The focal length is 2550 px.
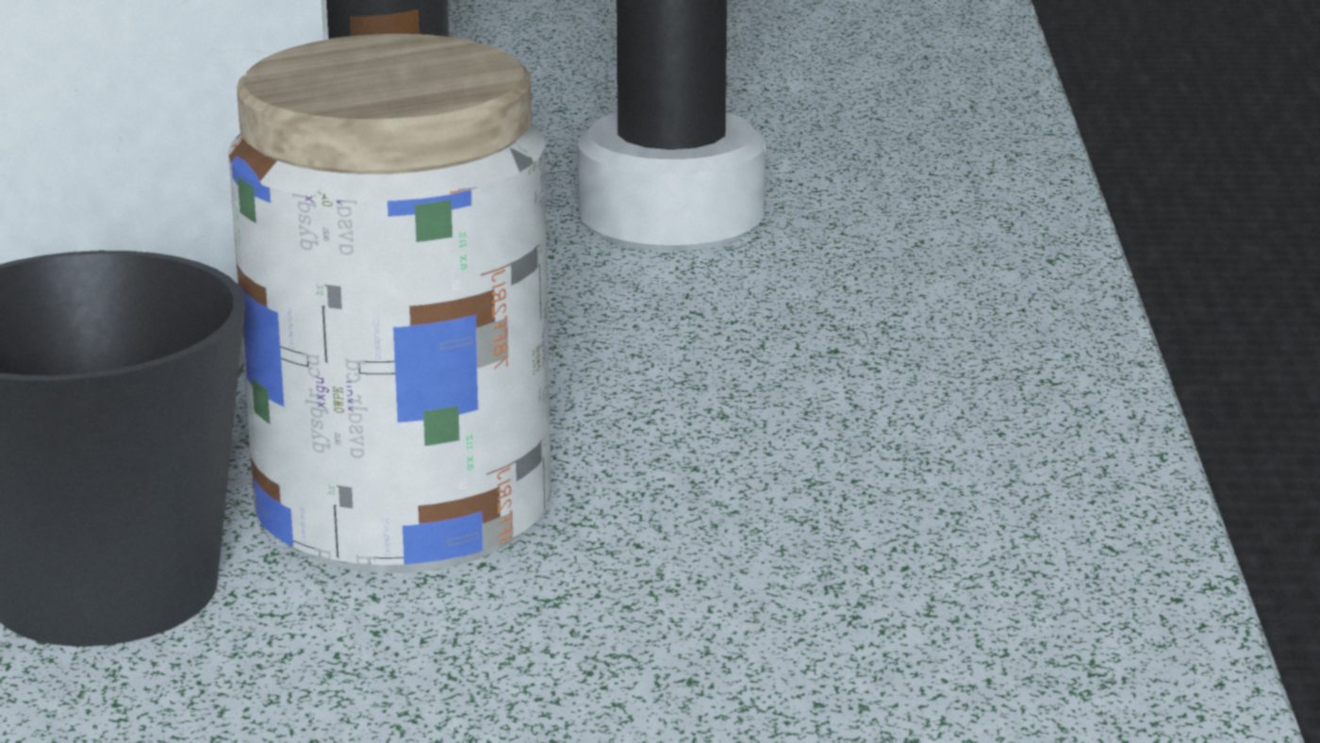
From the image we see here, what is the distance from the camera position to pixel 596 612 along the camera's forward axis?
2.235 ft

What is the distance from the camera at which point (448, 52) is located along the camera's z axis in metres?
0.698

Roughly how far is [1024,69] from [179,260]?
20.68 inches

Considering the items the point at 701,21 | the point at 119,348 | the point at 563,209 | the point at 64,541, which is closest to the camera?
the point at 64,541

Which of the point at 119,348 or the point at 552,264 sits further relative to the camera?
the point at 552,264

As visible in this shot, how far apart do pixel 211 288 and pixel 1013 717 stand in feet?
0.784

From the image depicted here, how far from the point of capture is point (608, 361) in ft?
2.725

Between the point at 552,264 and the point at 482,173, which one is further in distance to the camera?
the point at 552,264

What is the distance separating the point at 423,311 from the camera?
2.178ft

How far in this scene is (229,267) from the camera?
0.863m

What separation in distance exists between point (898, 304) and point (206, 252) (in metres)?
0.236

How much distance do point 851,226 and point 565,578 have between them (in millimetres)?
284

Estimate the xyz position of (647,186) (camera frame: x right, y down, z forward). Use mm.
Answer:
(-5, -66, 906)

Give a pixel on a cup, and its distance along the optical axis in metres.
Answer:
(113,441), 0.632 metres

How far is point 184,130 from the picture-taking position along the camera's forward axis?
839 mm

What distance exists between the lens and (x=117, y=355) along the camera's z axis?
2.302ft

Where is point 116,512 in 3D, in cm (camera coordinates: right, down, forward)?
(-13.7, 3.6, 64.4)

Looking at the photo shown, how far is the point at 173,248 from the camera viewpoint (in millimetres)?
853
